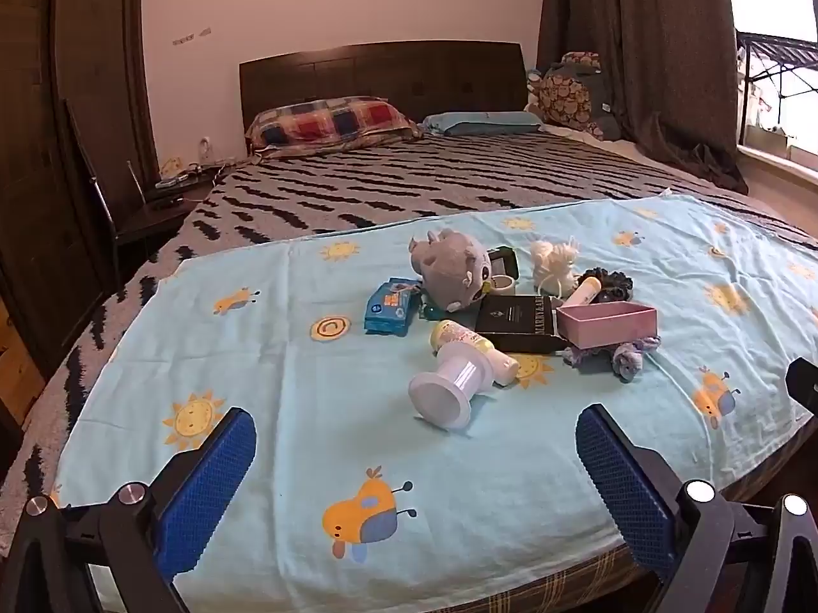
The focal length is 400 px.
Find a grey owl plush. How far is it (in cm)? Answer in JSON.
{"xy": [457, 270], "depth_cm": 37.6}
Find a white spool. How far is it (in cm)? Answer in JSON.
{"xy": [451, 387], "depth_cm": 25.5}
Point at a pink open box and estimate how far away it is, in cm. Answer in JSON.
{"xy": [607, 323], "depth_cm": 29.8}
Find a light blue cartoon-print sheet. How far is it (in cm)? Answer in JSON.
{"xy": [304, 431], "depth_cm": 27.7}
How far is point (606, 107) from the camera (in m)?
1.527
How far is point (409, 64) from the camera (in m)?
1.733
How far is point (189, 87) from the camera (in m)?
1.553
